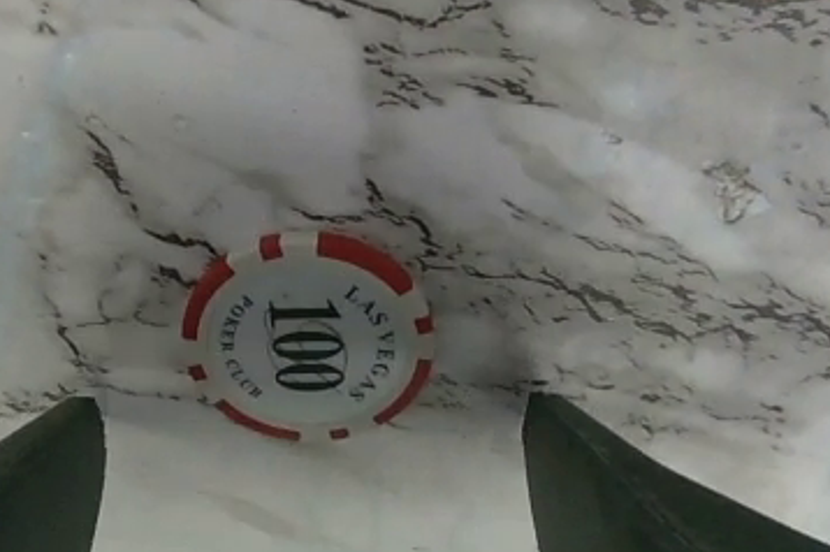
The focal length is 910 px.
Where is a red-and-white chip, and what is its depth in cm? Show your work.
Position in the image: (307, 330)
Edge pixels: (184, 336), (432, 336)
Span in pixels = 432 - 184 = 248 px
True span ≈ 4.0 cm
Depth = focal length * true span / span in pixels = 910 * 4.0 / 248 = 14.7 cm
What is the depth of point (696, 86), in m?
0.123
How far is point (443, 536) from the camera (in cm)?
17.4
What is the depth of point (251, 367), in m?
0.151
